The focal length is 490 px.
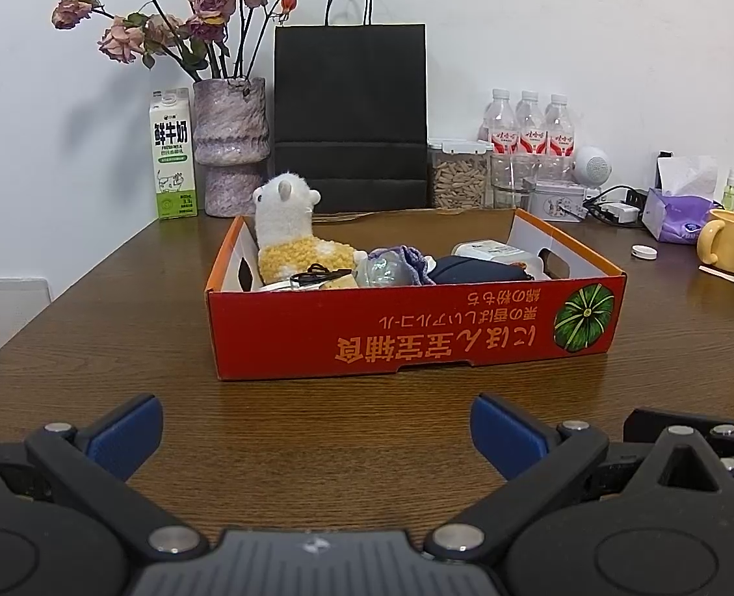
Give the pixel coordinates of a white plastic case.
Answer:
(491, 251)

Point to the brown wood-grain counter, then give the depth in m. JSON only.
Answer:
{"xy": [75, 363], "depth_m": 0.356}

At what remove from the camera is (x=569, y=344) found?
0.38m

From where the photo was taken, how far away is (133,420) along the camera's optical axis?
0.384ft

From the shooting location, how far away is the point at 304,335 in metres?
0.34

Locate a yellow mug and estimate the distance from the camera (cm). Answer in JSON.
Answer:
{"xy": [729, 240], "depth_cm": 57.4}

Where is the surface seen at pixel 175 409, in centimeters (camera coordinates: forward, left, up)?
(31.3, 13.1, -7.9)

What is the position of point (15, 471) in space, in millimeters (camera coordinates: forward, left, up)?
(74, 69, -36)

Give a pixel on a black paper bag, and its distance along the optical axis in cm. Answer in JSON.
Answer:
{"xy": [350, 116], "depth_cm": 75.9}

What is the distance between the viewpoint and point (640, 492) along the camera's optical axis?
69mm

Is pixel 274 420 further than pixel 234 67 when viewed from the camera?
No

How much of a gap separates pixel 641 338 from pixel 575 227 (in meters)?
0.42

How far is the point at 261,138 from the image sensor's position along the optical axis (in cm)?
77.4

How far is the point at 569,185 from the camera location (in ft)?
2.65

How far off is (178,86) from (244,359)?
0.71 meters

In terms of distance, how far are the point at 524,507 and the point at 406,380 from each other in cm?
28.9

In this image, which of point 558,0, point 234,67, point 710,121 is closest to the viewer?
point 234,67

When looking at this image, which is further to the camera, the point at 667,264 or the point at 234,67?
the point at 234,67

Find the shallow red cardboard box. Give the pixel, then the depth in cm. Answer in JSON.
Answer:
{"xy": [413, 327], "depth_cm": 34.4}

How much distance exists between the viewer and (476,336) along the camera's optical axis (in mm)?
356

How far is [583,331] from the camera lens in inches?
14.66

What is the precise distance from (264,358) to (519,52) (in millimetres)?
795
